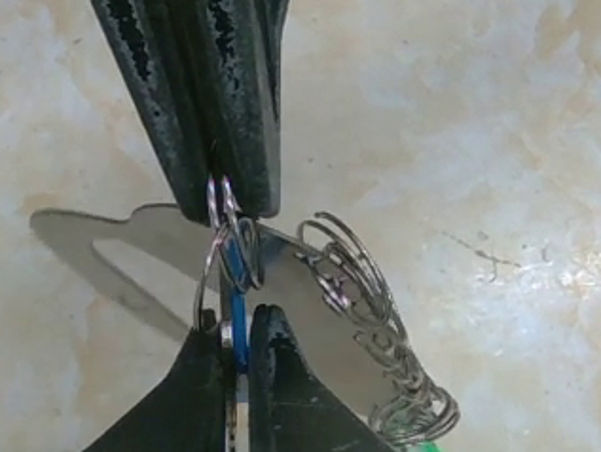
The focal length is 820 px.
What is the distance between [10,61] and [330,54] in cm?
15.6

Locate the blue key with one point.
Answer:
(239, 282)

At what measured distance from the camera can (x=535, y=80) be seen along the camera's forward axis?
1.180 ft

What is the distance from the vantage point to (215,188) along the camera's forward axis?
11.2cm

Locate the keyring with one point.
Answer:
[82,230]

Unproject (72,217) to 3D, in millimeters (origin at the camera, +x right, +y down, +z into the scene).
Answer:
(-100, -4, 352)

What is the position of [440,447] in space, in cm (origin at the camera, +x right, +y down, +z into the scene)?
(5.0, 8.0, 30.2)

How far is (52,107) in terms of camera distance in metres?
0.377

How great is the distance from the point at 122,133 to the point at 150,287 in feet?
0.252

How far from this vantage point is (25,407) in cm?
32.0

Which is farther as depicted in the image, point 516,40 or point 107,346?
point 516,40

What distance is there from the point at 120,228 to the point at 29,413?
0.270 feet

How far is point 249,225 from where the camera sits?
0.119 meters

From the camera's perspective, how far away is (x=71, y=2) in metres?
0.401

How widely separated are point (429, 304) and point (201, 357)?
21.7 cm

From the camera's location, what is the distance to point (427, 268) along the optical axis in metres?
0.330

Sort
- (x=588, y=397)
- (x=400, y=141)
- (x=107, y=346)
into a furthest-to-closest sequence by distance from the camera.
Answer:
(x=400, y=141), (x=107, y=346), (x=588, y=397)

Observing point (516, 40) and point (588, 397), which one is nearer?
point (588, 397)

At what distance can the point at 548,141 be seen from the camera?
347 millimetres
